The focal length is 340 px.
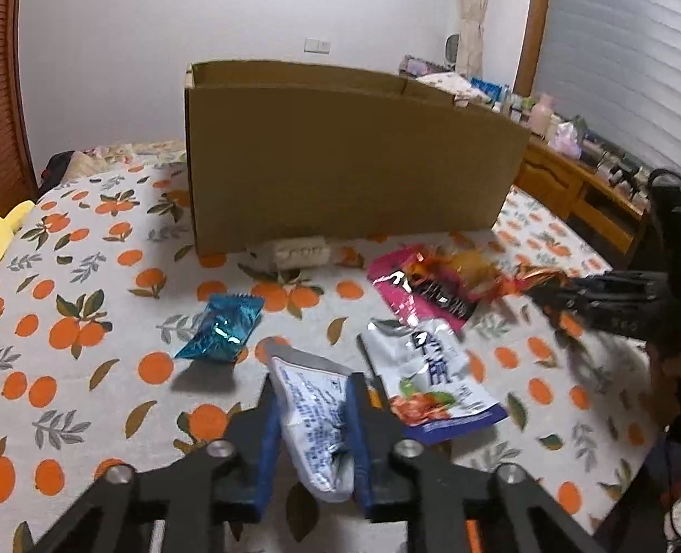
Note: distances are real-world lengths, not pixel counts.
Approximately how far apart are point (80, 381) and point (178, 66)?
79.76 inches

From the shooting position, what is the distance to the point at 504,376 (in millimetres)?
191

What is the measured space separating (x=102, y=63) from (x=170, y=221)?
193.0cm

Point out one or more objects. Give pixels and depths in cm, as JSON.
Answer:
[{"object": "tall brown cardboard box", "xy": [348, 167], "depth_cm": 23.1}, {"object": "crumpled silver foil pouch", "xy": [314, 414], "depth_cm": 10.3}]

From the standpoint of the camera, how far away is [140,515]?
50 millimetres

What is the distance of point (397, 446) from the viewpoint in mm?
73

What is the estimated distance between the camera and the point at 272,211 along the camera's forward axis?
23.3cm

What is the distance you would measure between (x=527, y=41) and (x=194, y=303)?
2.228m

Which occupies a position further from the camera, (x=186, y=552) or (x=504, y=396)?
(x=504, y=396)

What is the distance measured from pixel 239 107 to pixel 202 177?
50 millimetres

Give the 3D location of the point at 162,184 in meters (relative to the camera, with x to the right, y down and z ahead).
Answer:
(-0.187, -0.100, 0.317)

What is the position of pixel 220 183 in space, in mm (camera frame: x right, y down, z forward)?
(-76, -61, 203)

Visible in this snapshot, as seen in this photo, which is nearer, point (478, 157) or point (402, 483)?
point (402, 483)

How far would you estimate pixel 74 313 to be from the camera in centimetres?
16.8

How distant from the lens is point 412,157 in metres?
0.245

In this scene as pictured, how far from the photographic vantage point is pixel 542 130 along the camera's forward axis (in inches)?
55.66

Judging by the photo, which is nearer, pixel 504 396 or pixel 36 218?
pixel 504 396

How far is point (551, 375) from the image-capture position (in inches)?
7.75
